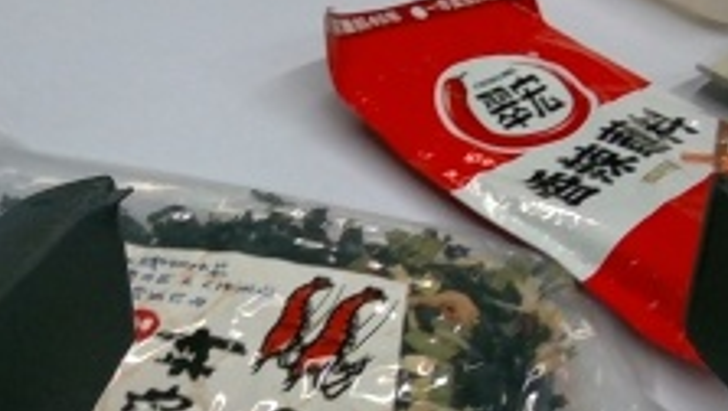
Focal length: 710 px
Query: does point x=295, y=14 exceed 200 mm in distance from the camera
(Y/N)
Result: Y.
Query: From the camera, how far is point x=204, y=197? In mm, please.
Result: I'd estimate 245 mm.
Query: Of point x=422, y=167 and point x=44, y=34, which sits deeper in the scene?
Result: Point x=44, y=34 is more distant.
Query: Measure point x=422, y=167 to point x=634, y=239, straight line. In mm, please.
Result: My estimate is 81 mm.
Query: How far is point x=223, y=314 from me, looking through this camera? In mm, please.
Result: Depth: 193 mm.
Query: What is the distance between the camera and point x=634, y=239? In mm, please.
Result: It's roughly 246 mm from the lens.
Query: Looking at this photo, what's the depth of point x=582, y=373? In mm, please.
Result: It's roughly 205 mm from the lens.
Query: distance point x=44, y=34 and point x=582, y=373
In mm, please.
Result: The distance is about 276 mm.
